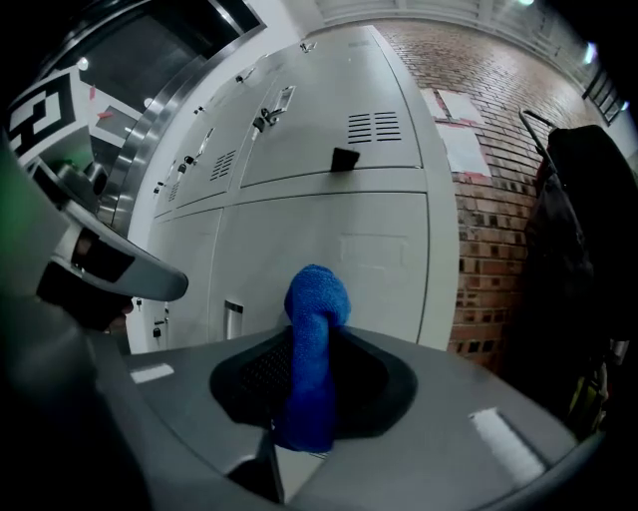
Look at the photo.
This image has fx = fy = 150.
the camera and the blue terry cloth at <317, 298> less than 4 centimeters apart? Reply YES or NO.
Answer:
NO
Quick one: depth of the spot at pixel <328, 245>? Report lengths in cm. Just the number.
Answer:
15.5
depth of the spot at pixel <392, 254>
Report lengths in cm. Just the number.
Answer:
13.1
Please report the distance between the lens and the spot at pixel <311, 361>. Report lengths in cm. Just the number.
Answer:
7.5
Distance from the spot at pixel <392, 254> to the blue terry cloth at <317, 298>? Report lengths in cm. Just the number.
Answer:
8.5
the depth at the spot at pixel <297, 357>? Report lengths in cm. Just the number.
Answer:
7.7
